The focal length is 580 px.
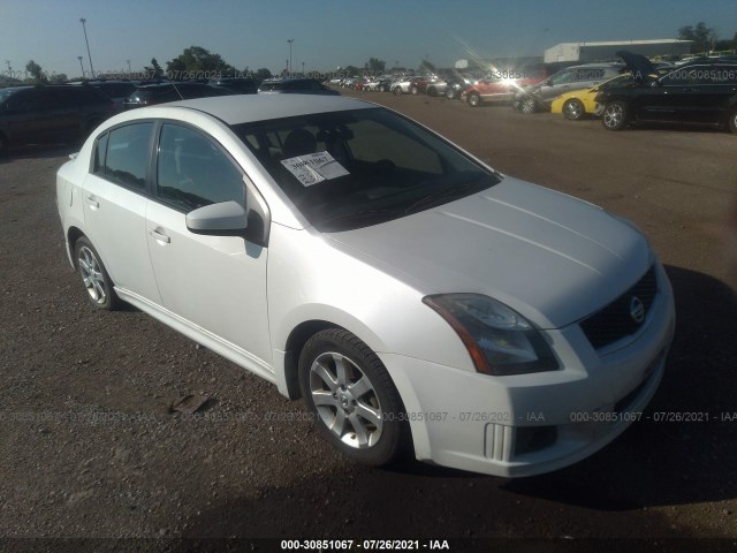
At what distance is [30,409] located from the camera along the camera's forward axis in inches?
137

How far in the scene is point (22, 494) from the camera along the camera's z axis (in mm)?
2781

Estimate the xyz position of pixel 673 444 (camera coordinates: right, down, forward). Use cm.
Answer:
(151, 83, 286)

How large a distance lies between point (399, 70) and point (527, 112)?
61.2 meters

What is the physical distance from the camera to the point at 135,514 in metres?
2.63

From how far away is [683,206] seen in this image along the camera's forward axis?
6.79m

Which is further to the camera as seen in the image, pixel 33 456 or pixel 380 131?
pixel 380 131

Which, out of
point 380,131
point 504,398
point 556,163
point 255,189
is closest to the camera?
point 504,398

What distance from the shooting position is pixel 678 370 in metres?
3.43

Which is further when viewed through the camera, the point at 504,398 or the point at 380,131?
the point at 380,131

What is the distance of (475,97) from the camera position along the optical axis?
82.1 feet

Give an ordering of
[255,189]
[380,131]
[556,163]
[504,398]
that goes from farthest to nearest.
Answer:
[556,163]
[380,131]
[255,189]
[504,398]

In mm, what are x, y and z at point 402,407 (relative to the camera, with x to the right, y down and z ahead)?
(147, 564, 2494)

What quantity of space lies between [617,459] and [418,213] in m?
1.56

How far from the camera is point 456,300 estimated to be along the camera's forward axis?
236 cm

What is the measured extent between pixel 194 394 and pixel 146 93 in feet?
49.7

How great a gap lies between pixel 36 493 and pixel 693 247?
5.49m

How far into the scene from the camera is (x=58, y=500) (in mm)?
2738

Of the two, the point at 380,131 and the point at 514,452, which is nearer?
the point at 514,452

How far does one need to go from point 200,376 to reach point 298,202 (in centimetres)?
148

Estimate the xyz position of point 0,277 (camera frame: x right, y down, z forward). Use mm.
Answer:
(-3621, 6, 5684)

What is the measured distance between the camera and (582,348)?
2.30m

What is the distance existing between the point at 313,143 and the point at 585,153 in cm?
867
